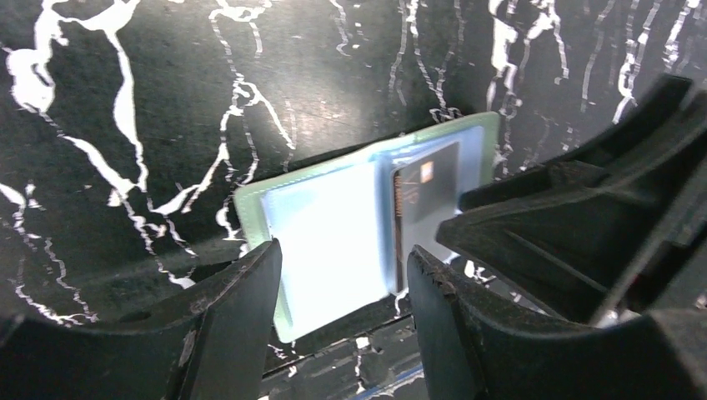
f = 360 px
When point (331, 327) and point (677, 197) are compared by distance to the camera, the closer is point (677, 197).
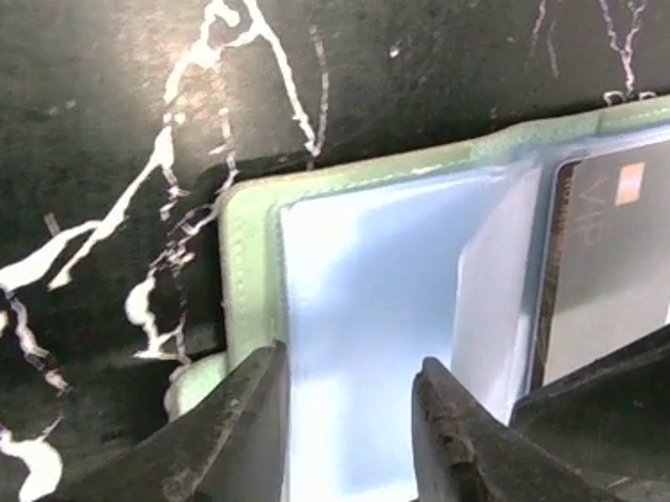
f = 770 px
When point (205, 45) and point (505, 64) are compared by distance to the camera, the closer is point (205, 45).
